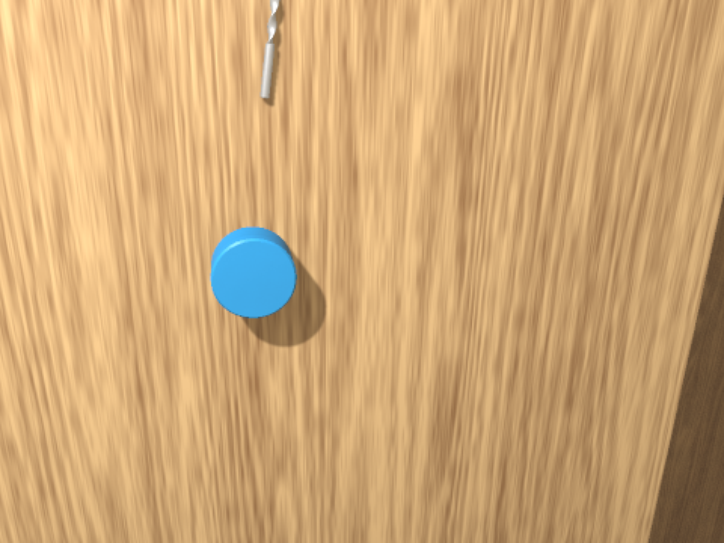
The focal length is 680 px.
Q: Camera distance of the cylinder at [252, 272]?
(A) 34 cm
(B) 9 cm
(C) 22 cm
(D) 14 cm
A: A
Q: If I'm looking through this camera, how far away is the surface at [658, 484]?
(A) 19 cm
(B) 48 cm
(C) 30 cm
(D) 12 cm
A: B
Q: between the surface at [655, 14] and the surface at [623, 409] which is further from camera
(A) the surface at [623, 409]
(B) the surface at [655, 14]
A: A
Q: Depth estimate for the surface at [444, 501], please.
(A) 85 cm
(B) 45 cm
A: B
